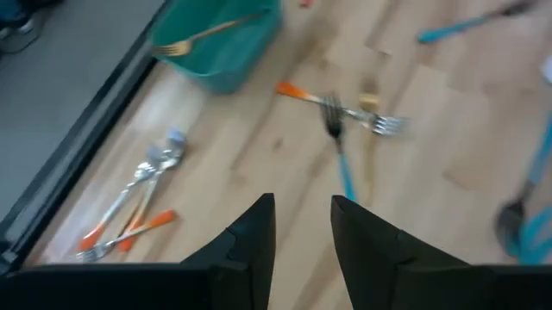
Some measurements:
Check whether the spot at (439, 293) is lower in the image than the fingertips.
yes

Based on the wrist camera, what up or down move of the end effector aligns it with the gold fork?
up 0.068 meters

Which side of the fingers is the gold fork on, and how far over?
left 0.166 meters

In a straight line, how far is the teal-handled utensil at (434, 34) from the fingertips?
roughly 0.427 meters

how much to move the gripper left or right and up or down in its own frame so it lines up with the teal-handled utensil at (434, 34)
right 0.221 meters, up 0.088 meters

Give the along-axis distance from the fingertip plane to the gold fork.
roughly 0.366 meters

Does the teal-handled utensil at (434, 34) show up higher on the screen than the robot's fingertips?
yes

